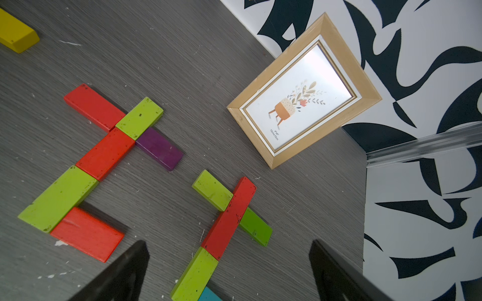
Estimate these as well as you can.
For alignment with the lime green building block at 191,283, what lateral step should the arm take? Left by 5.0 cm.
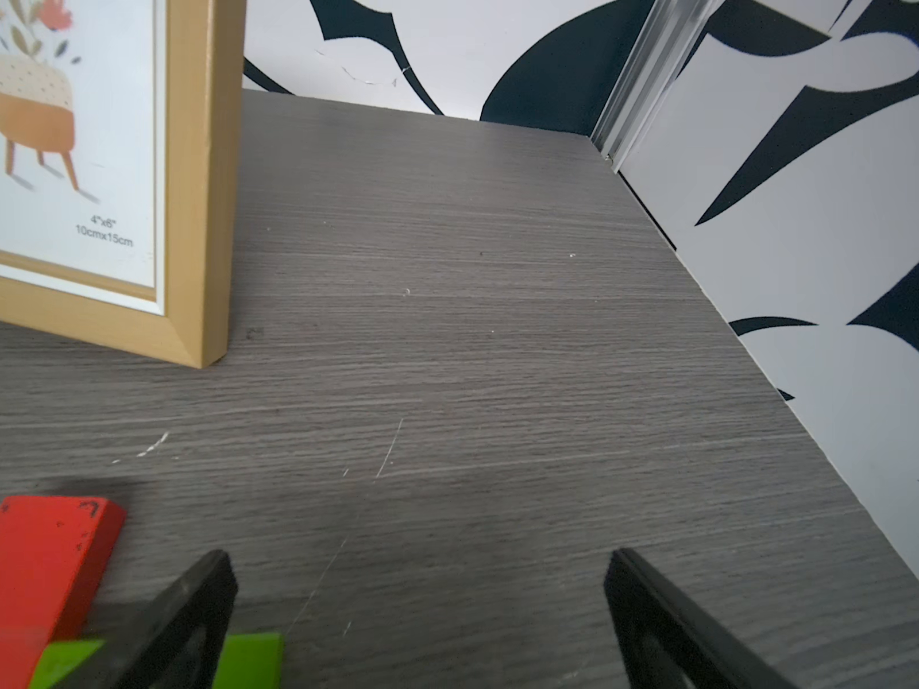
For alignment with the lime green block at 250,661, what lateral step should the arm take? Left by 5.2 cm.
